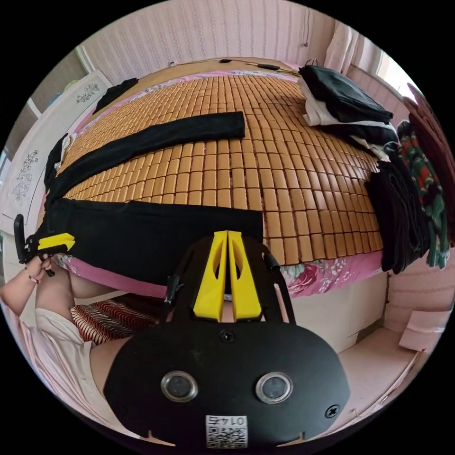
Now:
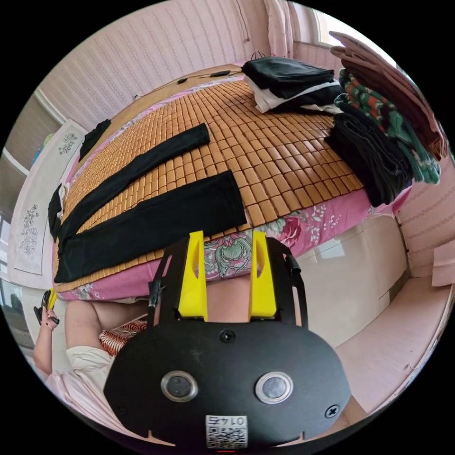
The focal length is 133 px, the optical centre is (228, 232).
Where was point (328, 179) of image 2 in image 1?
[357, 232]
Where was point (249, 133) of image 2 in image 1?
[291, 144]
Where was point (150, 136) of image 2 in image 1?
[174, 106]
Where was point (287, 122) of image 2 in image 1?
[333, 146]
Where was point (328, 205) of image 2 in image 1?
[348, 261]
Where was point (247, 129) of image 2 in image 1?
[290, 138]
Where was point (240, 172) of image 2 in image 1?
[272, 191]
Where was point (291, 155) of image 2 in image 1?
[330, 189]
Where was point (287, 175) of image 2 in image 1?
[322, 214]
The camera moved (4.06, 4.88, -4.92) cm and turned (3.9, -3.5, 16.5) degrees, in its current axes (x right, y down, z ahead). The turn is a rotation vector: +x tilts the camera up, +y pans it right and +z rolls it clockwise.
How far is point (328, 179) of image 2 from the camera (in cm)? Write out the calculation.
Match in image 1: (357, 232)
Lens distortion: too large to triangulate
Depth by eye ≈ 21.7 cm
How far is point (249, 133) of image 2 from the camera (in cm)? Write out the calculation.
Match in image 1: (291, 144)
Lens distortion: too large to triangulate
Depth by eye ≈ 28.6 cm
